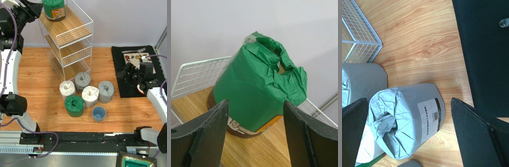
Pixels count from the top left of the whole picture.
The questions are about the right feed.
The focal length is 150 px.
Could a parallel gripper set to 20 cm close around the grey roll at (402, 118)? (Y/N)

Y

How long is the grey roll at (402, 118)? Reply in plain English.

Along its longest axis, the grey roll at (402, 118) measures 14.1 cm.

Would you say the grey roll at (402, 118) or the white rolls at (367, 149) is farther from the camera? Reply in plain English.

Depth comparison of the grey roll at (402, 118) and the white rolls at (367, 149): the farther is the white rolls.

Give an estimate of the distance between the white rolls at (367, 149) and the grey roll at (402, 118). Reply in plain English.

In the real scene, the white rolls at (367, 149) and the grey roll at (402, 118) are separated by 11.7 cm, point to point.

